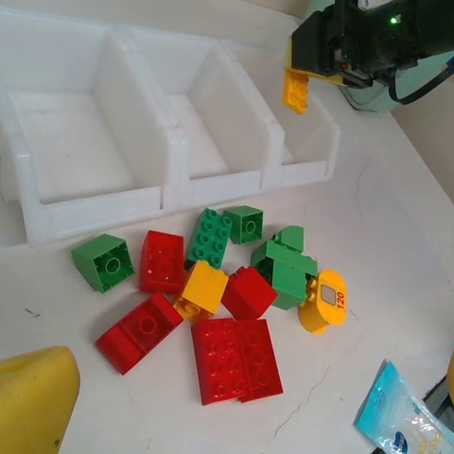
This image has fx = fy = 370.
From the fingertips, the distance to the small green studded plastic brick near column 102, row 260 comes to 22.1 centimeters.
Measured against the claw, the red lego near column 147, row 325 lies left.
Relative to my fingers, the rounded yellow lego near column 323, row 309 is on my right.
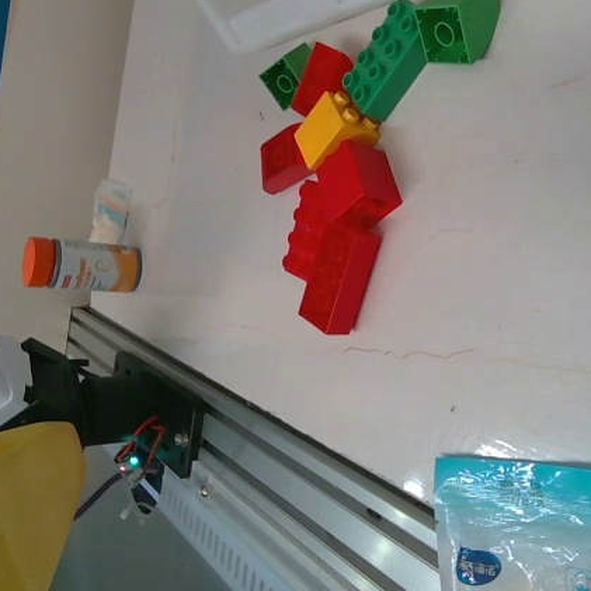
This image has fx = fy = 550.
From the fingertips, the distance to the yellow lego near column 331, row 121 comes to 26.3 centimeters.
Measured against the claw, the green brick near column 456, row 21 lies right.
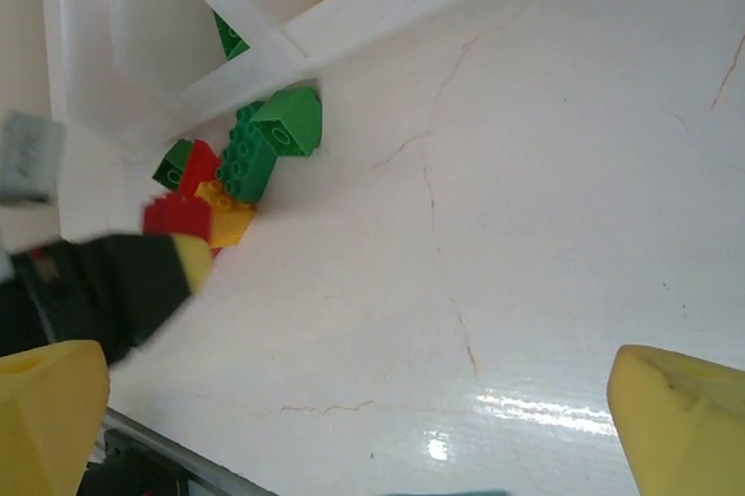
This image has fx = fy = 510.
From the fingertips, the distance to the yellow lego near column 231, row 214 comes to 26.9 centimeters.
Measured against the claw, the green brick near column 248, row 159 lies left.
